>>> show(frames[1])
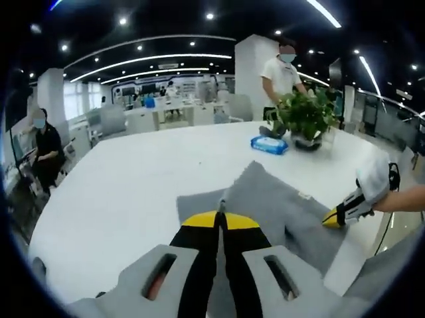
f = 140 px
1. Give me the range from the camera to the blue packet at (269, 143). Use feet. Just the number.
2.0
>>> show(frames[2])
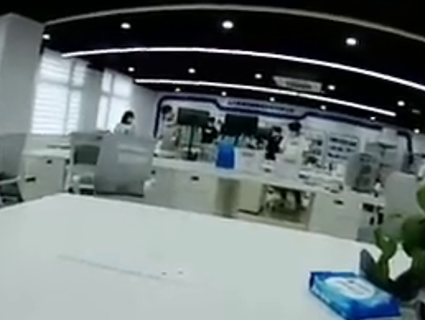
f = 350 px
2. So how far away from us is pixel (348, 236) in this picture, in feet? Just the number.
8.7
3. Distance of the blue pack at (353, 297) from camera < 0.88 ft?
No
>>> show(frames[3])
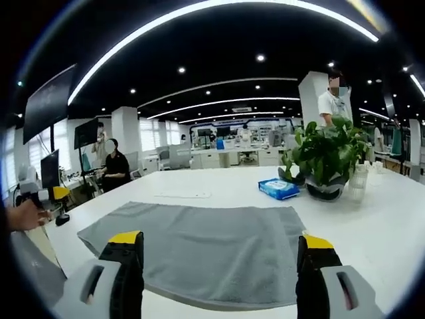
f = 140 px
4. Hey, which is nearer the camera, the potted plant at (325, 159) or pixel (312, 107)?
potted plant at (325, 159)
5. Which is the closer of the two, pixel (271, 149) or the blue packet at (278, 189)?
blue packet at (278, 189)
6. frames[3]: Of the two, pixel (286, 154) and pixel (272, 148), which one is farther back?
pixel (272, 148)
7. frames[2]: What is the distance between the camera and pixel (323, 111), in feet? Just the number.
18.7
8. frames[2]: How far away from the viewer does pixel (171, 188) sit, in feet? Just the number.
9.4
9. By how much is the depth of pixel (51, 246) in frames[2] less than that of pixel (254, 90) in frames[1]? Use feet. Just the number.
8.3
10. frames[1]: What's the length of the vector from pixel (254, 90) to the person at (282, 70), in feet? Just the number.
6.4
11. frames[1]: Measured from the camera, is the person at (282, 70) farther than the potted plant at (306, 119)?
Yes
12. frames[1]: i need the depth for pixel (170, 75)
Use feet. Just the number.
16.8
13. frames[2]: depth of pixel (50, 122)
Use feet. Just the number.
18.2
